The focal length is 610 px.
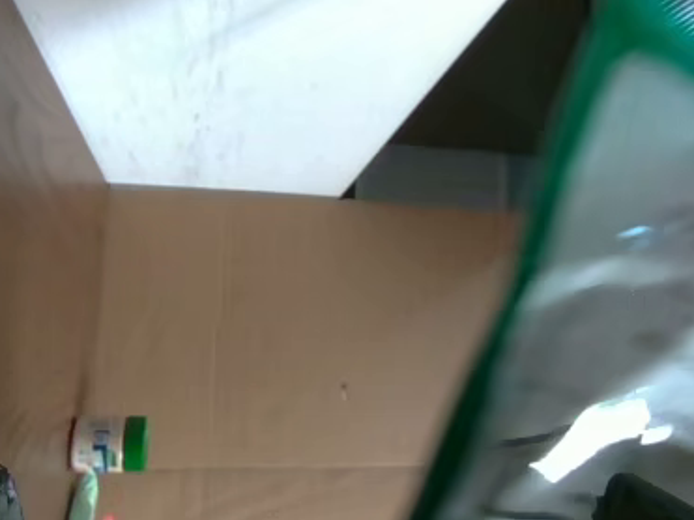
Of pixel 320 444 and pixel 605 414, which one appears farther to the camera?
pixel 320 444

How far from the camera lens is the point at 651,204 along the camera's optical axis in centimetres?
13.5

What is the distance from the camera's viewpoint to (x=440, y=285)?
2.851 feet

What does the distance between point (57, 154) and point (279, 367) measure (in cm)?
37.8

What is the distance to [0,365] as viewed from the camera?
39.2cm

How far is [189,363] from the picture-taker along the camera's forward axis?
736 mm

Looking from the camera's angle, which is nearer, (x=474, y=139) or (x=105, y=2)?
(x=105, y=2)

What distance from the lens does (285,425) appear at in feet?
2.471

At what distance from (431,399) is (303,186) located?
1.098ft

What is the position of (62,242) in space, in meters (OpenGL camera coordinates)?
(-0.263, 0.016, -0.546)

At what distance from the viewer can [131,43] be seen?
492 millimetres

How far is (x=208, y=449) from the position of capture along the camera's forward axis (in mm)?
717

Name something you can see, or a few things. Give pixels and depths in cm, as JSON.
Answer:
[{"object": "packet", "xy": [679, 326], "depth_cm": 13.5}]

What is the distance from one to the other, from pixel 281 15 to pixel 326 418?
1.607 ft

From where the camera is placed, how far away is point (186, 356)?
73.7cm

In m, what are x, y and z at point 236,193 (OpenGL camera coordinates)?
(-0.150, 0.089, -0.816)

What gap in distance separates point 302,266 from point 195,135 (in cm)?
23.9

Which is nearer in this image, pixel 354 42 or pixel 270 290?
pixel 354 42
